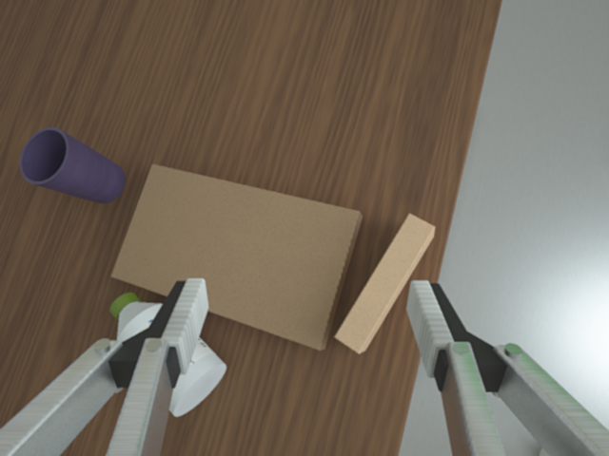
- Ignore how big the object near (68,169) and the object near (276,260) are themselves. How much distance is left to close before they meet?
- 5 centimetres.
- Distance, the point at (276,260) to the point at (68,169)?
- 24 centimetres.
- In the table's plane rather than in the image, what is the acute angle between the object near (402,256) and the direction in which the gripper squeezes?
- 58°.
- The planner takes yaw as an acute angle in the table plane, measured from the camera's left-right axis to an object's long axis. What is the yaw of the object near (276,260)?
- 17°.
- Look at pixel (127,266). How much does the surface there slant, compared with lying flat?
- 0°.
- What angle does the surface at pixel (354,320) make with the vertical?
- 90°.
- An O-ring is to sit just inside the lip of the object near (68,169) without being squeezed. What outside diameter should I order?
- 6 centimetres.
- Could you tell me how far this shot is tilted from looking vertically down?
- 20°.
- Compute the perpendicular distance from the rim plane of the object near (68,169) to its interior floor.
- 9 centimetres.
